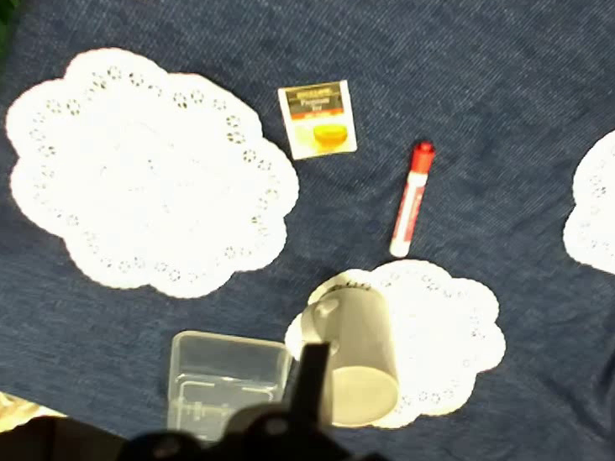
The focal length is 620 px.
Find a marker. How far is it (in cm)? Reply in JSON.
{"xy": [422, 152], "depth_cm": 54.2}
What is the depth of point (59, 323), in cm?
65.2
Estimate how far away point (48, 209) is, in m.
0.560
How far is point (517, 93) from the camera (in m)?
0.526
